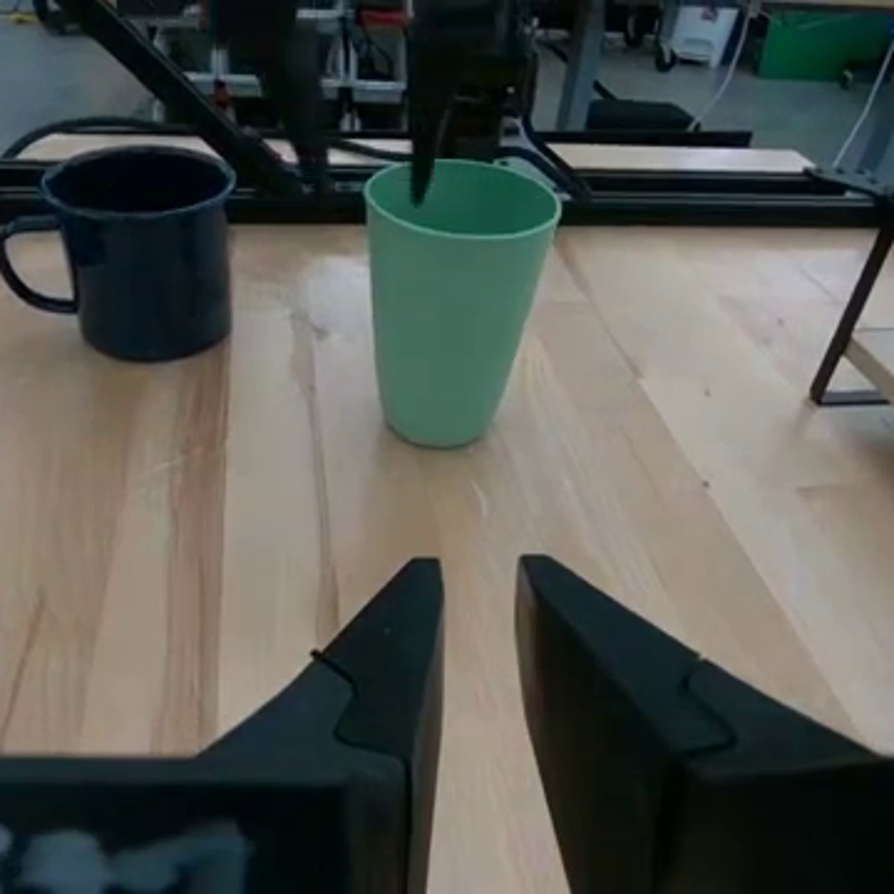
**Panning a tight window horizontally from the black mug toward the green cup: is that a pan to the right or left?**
Right

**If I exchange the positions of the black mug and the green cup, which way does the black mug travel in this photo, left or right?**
Right

